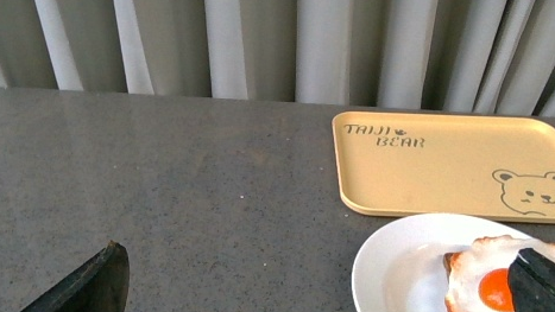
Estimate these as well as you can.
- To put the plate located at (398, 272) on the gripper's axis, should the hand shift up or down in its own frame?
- down
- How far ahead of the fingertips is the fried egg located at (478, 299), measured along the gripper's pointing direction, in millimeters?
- ~185 millimeters
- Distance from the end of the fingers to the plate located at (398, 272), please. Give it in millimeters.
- ~335 millimeters
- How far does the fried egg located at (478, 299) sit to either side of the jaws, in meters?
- right 0.151 meters
